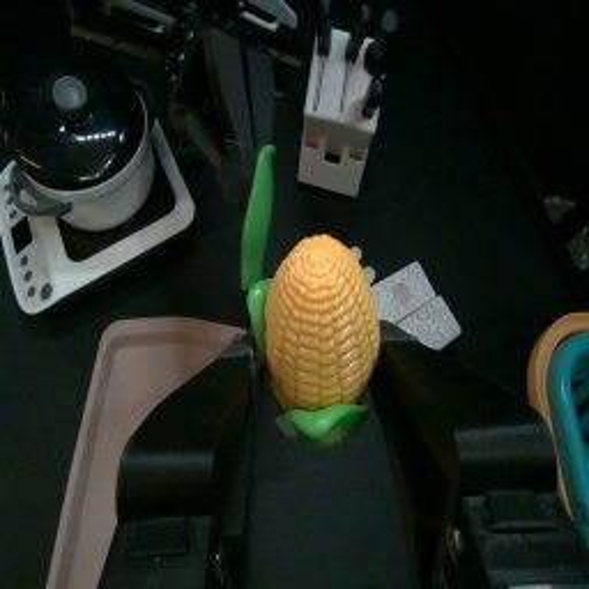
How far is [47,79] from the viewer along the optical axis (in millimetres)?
317

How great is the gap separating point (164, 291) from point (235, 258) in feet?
0.27

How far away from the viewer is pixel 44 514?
29.9 cm

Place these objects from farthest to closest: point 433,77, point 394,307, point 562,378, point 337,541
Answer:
point 433,77, point 394,307, point 337,541, point 562,378

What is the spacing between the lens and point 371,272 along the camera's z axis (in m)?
0.41

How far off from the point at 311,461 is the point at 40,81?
1.152 ft

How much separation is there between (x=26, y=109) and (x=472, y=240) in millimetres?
477

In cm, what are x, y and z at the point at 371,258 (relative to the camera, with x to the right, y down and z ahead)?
(9.1, -3.2, 42.3)

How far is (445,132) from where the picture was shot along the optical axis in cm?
51.9

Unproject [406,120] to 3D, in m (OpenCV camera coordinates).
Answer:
(0.163, -0.191, 0.523)

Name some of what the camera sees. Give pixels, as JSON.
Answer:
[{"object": "yellow corn cob", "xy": [320, 330]}, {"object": "green husk leaf", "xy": [261, 219]}]

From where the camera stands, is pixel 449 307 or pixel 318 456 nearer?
pixel 318 456

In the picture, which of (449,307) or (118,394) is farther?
(449,307)

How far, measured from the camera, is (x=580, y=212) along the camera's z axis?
0.43 metres

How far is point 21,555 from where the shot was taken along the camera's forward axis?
0.29 m

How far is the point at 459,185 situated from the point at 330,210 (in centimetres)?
18.1

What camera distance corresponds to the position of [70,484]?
30.1 cm

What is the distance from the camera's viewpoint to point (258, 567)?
29.5cm
